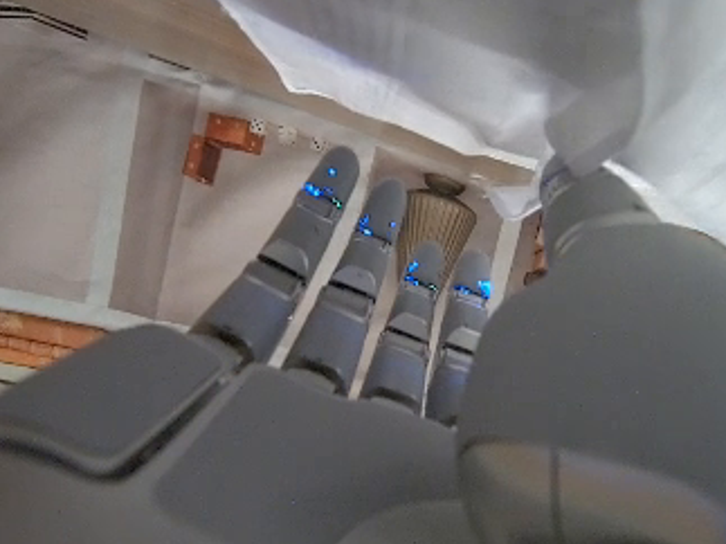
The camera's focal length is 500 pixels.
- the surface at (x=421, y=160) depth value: 16.8 inches.
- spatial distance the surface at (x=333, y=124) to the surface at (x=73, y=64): 8.1 inches.
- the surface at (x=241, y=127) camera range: 16.6 inches.
